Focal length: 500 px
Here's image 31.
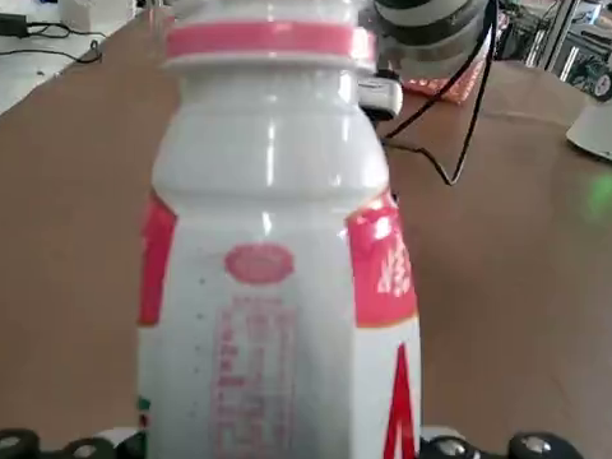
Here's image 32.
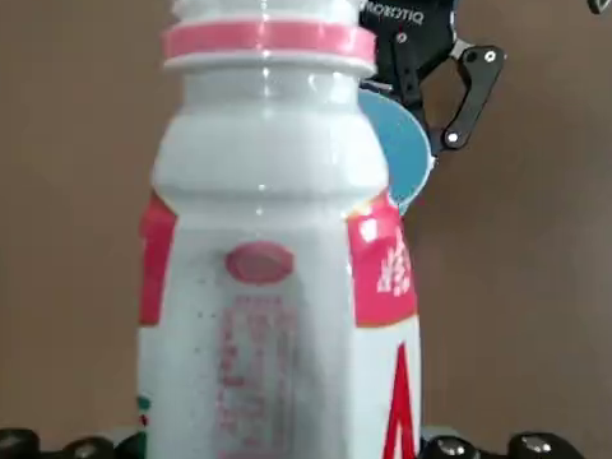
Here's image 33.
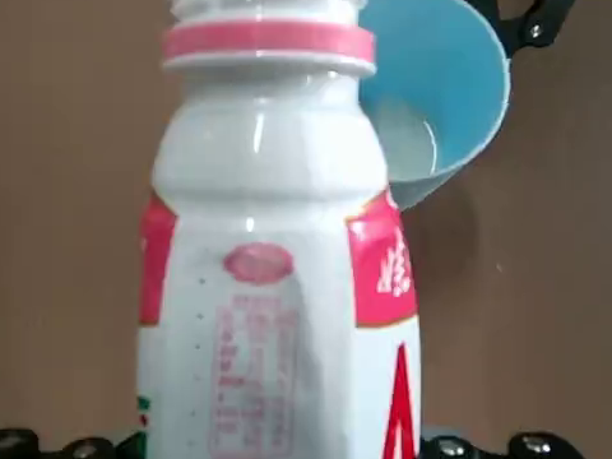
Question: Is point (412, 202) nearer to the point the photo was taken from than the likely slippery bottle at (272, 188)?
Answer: No

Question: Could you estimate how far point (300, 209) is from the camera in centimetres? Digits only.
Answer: 9

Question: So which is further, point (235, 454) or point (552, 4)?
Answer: point (552, 4)

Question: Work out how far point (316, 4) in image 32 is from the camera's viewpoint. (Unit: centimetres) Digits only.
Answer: 9

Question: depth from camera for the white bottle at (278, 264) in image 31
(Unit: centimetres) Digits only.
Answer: 8

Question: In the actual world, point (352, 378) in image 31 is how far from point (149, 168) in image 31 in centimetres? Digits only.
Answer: 57

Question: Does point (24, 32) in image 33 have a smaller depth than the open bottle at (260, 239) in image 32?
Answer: No

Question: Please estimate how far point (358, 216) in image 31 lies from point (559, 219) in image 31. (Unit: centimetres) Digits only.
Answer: 66

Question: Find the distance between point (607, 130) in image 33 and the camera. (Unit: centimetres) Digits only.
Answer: 25

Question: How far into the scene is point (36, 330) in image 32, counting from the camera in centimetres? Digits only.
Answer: 26

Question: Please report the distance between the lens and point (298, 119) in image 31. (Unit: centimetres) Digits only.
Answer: 9

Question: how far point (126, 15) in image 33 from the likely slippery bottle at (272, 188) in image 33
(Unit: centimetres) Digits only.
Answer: 24

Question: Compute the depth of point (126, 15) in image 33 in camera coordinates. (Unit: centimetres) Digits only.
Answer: 28

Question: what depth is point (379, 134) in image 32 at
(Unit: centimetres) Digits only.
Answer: 25

